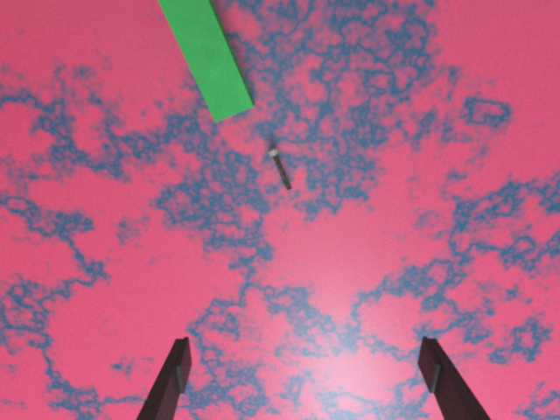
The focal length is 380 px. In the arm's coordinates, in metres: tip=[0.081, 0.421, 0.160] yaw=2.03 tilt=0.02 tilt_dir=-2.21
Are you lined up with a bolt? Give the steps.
Bolt: pixel (280, 167)
Spot straight below the gripper: (293, 172)
Gap right in the image ≈ -0.012 m
Gap up in the image ≈ 0.007 m
Image right, in the arm's axes = (cos(yaw), sin(yaw)) = (cos(2.03), sin(2.03)) = (-0.443, 0.896)
Image up, in the arm's axes = (-sin(yaw), cos(yaw)) = (-0.896, -0.443)
Move = gap right × image right + gap up × image up = -0.012 × (-0.443, 0.896) + 0.007 × (-0.896, -0.443) = (-0.001, -0.014) m
New position = tip + move = (0.081, 0.421) + (-0.001, -0.014) = (0.080, 0.407) m
Distance to move = √((-0.001)² + (-0.014)²) = 0.014 m
Lined up (within 0.02 m)? 0.014 < 0.02, so yes
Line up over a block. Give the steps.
Block: pixel (209, 56)
Spot straight below the gripper: (293, 172)
Gap right in the image ≈ -0.067 m
Gap up in the image ≈ 0.103 m
Image right, in the arm's axes = (cos(yaw), sin(yaw)) = (cos(2.03), sin(2.03)) = (-0.443, 0.896)
Image up, in the arm's axes = (-sin(yaw), cos(yaw)) = (-0.896, -0.443)
Move = gap right × image right + gap up × image up = -0.067 × (-0.443, 0.896) + 0.103 × (-0.896, -0.443) = (-0.063, -0.106) m
New position = tip + move = (0.081, 0.421) + (-0.063, -0.106) = (0.018, 0.315) m
Distance to move = √((-0.063)² + (-0.106)²) = 0.123 m
Lined up to begin with (within 0.02 m)? 0.123 ≥ 0.02, so no
